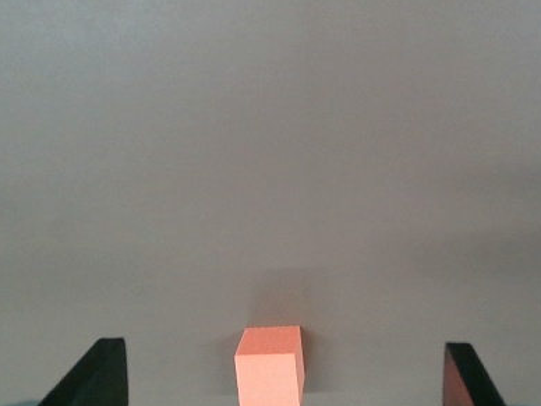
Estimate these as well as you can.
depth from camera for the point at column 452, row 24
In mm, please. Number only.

490

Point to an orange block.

column 269, row 367

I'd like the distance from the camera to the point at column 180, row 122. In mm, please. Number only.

550

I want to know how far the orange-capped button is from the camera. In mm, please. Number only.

orange-capped button not found

